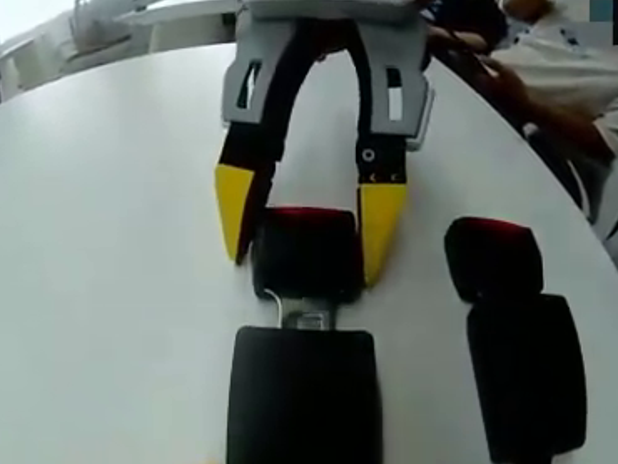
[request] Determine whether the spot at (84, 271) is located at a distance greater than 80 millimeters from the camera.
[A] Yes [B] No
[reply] A
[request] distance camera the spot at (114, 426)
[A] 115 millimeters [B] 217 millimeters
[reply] A
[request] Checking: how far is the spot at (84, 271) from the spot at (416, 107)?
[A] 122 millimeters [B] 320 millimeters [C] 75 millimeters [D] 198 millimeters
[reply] D
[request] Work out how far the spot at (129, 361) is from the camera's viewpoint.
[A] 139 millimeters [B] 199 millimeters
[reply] A
